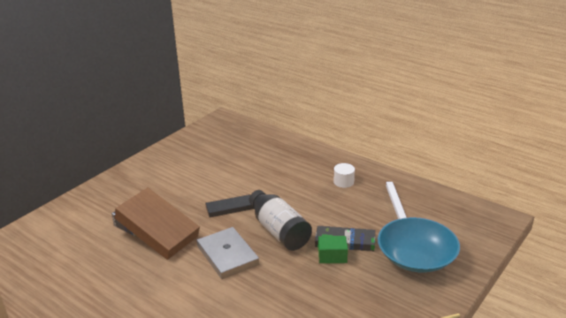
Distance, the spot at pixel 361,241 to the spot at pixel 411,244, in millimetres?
81 mm
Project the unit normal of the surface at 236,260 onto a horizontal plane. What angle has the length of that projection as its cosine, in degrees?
89°
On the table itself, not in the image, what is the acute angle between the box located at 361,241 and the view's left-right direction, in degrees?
8°
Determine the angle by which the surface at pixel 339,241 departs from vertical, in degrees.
90°
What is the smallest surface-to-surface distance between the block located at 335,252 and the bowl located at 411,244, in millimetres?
46 mm
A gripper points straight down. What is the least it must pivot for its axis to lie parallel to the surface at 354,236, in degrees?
90°
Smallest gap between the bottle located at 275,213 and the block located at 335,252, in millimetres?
19 mm
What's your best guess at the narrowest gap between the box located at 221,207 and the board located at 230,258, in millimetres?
53 mm
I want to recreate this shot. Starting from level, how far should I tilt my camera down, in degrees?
32°
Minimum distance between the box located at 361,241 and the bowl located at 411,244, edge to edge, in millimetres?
11 mm
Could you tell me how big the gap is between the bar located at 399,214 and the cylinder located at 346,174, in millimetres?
58 mm
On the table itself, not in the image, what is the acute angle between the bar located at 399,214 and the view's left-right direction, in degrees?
86°
